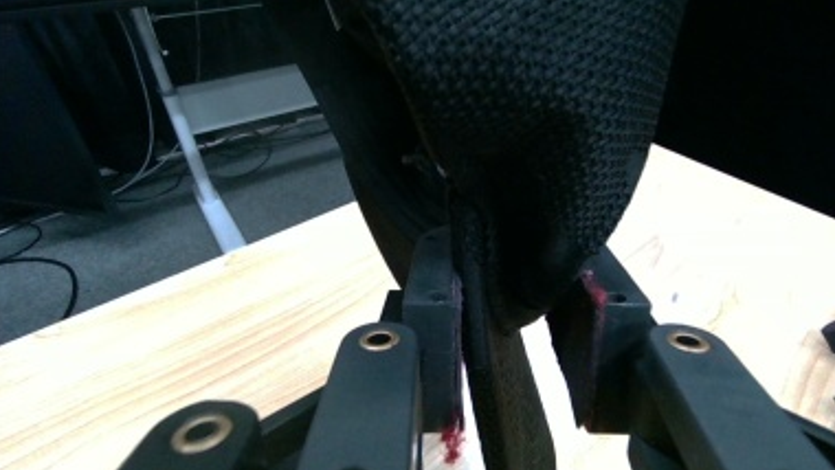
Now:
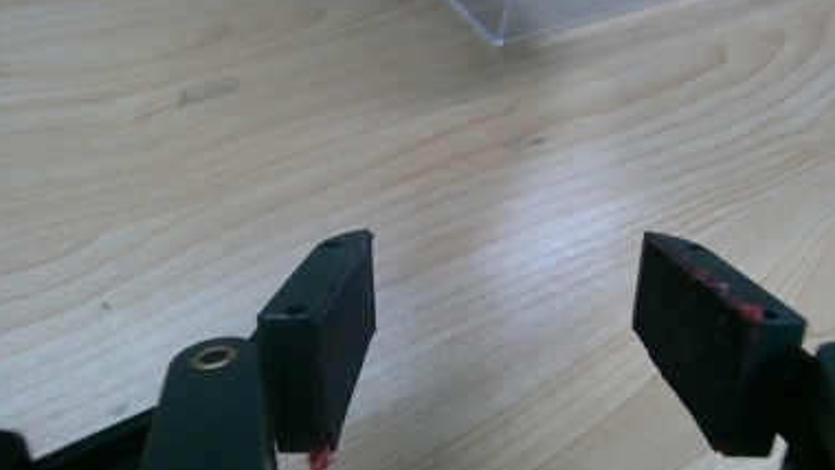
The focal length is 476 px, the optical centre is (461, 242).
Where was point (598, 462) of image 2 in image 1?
out of view
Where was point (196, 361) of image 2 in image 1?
on the gripper
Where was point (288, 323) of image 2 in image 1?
on the gripper
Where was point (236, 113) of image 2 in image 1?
out of view
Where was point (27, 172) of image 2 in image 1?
out of view
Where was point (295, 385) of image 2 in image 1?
on the gripper
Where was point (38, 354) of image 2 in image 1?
out of view
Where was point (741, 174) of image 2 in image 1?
out of view
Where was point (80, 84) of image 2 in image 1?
out of view
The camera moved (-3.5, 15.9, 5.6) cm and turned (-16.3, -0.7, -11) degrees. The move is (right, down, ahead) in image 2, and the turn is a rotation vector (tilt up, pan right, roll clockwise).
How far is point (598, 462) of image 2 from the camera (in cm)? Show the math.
Same point in image 1: out of view, so can't triangulate
Depth by eye ≈ 12.8 cm
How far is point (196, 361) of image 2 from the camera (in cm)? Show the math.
Same point in image 1: it moves with the camera, so can't triangulate
Depth by eye ≈ 6.5 cm
